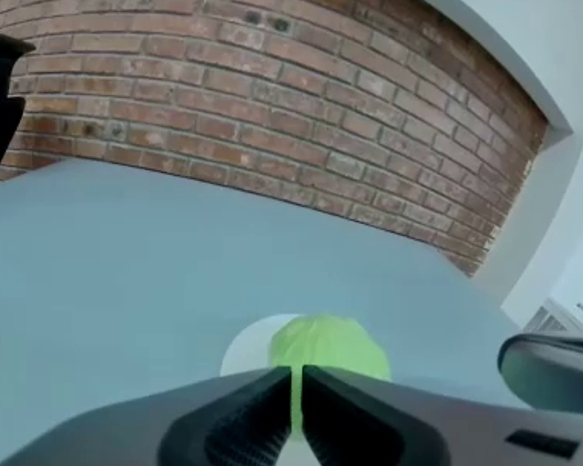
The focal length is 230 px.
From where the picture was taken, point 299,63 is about 510 mm away.
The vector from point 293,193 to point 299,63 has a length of 338 mm.
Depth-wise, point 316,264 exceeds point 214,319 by 168 mm.
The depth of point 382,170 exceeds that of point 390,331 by 369 mm.
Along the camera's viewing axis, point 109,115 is 492 mm out.
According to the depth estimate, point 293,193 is 643 mm from the camera.
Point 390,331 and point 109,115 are 787 mm apart.
